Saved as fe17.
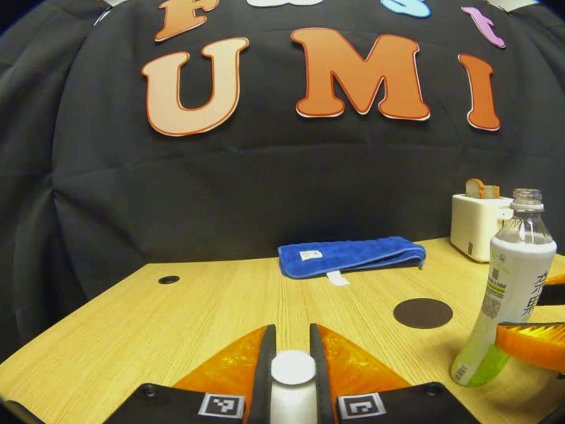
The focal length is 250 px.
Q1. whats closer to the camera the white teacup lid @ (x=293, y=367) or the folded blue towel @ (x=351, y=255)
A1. the white teacup lid

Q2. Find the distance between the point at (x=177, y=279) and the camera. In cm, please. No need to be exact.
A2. about 56 centimeters

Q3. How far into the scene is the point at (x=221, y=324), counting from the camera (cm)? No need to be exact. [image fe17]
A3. about 35 centimeters

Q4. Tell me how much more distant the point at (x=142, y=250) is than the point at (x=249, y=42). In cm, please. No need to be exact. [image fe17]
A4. about 14 centimeters

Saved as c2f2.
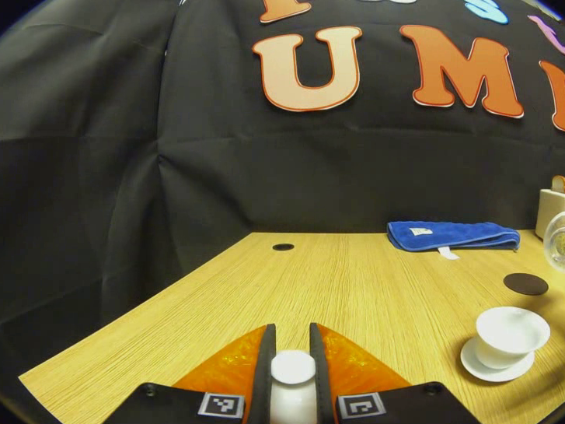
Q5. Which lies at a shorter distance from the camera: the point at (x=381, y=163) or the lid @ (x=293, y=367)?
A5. the lid @ (x=293, y=367)

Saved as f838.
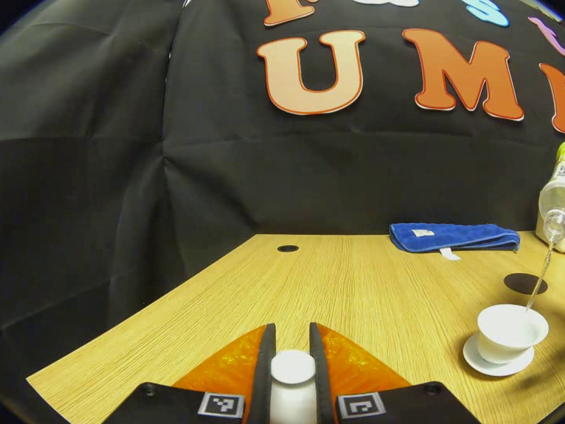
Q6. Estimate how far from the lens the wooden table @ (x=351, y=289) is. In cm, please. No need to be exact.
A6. about 39 centimeters

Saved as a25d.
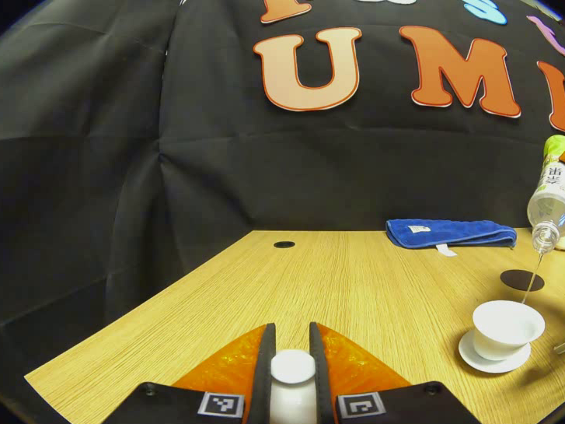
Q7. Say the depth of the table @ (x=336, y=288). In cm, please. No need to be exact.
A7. about 38 centimeters

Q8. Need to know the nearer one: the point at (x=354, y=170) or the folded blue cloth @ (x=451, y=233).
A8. the folded blue cloth @ (x=451, y=233)

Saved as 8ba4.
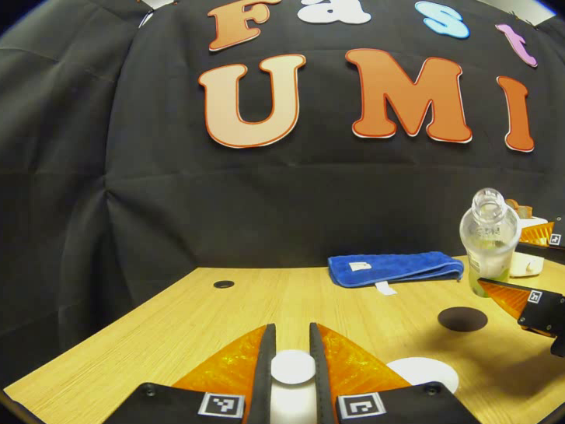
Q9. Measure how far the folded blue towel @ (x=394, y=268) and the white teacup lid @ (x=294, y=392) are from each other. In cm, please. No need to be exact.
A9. about 57 centimeters

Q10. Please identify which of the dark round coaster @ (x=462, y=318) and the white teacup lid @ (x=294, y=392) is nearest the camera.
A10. the white teacup lid

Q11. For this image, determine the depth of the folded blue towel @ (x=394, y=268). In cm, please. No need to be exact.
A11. about 57 centimeters

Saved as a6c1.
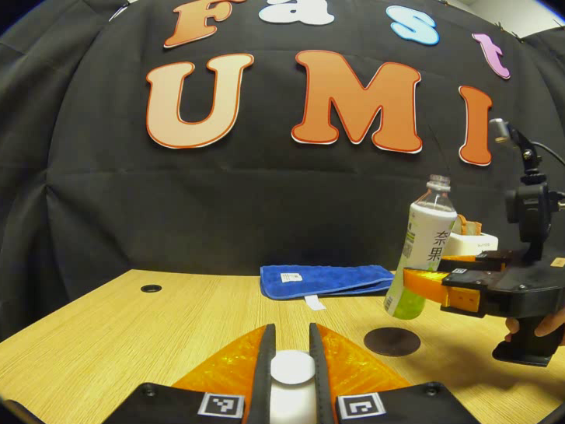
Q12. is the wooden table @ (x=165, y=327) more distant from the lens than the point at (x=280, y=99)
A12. no

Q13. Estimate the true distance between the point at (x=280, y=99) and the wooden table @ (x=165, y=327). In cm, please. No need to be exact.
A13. about 64 centimeters

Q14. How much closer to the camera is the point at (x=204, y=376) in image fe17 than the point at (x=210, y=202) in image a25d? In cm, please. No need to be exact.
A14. 68 centimeters

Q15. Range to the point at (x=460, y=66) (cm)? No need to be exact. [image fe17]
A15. about 46 centimeters

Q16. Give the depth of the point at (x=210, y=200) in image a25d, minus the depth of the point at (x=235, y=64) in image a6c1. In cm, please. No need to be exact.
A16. 19 centimeters

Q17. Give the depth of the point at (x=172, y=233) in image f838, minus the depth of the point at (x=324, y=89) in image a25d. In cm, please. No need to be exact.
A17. 12 centimeters

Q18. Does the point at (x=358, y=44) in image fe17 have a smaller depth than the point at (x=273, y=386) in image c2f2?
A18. no

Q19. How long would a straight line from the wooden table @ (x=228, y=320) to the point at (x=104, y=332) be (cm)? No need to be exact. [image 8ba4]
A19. about 24 centimeters

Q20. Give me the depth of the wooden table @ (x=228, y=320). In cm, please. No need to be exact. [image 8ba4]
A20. about 41 centimeters

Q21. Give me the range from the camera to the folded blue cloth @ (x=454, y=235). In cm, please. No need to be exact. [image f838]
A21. about 53 centimeters

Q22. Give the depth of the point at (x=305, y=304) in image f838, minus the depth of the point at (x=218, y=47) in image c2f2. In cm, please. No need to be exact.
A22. -28 centimeters

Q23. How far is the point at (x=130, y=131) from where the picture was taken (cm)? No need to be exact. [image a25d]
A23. about 55 centimeters

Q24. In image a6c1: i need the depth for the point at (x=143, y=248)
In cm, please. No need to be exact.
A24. about 65 centimeters

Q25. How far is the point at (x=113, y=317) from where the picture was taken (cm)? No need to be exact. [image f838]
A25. about 46 centimeters

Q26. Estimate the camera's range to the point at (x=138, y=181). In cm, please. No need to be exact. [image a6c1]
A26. about 61 centimeters

